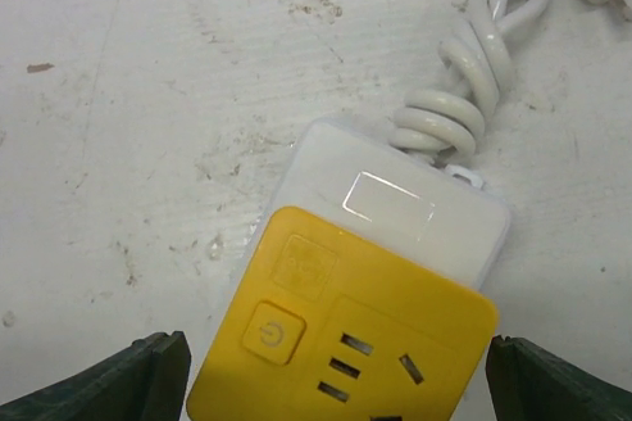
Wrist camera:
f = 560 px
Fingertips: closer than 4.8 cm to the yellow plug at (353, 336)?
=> yes
